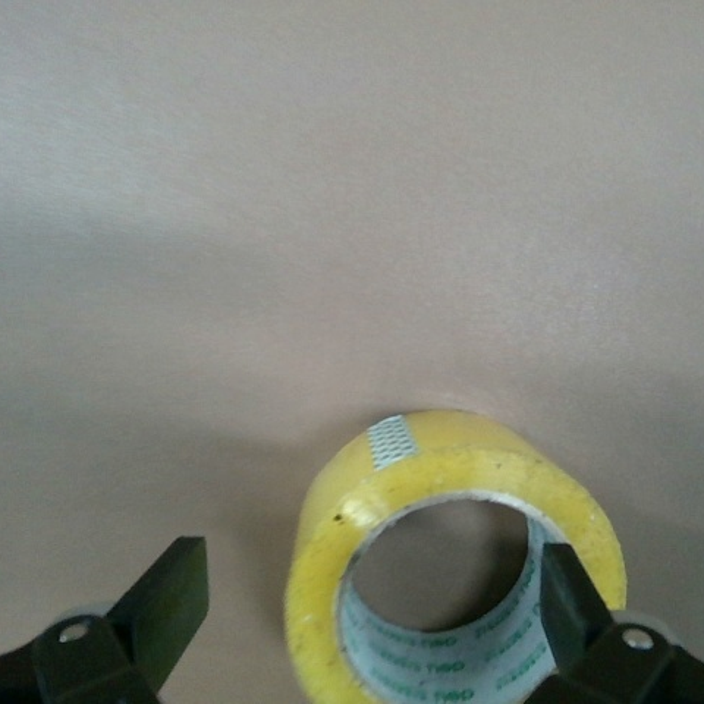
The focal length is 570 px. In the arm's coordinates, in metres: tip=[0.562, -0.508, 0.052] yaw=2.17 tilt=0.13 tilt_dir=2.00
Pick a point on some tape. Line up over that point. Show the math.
Tape: pixel (377, 508)
Spot straight below the gripper: (373, 557)
Gap right in the image: about 0.001 m
Gap up in the image: about 0.016 m
Image right, in the arm's axes = (cos(yaw), sin(yaw)) = (cos(2.17), sin(2.17)) = (-0.564, 0.826)
Image up, in the arm's axes = (-sin(yaw), cos(yaw)) = (-0.826, -0.564)
Move = gap right * image right + gap up * image up = 0.001 * (-0.564, 0.826) + 0.016 * (-0.826, -0.564) = (-0.014, -0.008) m
Target = tip + move = (0.562, -0.508) + (-0.014, -0.008) = (0.548, -0.516) m
Length of the move = sqrt((-0.014)^2 + (-0.008)^2) = 0.016 m
Lined up before the move (within 0.02 m)? 0.016 < 0.02, so yes
